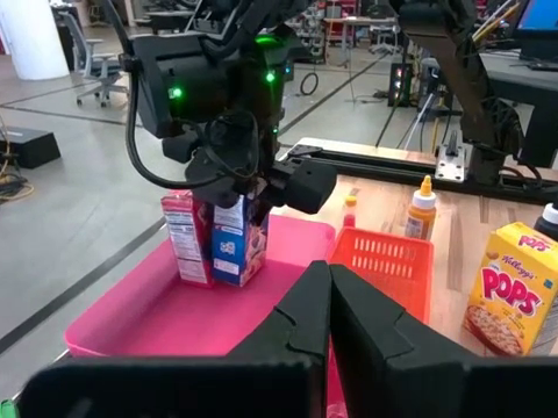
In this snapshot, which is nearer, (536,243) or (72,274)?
(536,243)

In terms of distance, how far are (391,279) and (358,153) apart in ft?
1.304

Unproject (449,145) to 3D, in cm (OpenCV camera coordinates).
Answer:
(35.8, -13.3, 77.6)

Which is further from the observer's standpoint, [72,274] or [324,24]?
[324,24]

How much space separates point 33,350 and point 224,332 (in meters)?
1.385

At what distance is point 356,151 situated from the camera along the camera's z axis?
83.2cm

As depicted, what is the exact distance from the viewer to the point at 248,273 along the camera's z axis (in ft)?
1.506

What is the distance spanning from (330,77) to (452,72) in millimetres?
5106

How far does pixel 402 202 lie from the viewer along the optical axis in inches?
25.52

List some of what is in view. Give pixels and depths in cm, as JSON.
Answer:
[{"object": "pink tray", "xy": [140, 319], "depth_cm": 41.5}]

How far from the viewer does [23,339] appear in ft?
4.822

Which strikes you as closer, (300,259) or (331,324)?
(331,324)

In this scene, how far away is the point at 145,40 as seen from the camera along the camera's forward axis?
28.4 centimetres

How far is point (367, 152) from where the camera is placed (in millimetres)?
824

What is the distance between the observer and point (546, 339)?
0.331 meters

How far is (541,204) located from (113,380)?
2.451 ft

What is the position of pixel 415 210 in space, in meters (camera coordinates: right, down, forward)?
(0.174, 0.002, 0.473)

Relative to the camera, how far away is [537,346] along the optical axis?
1.092 feet
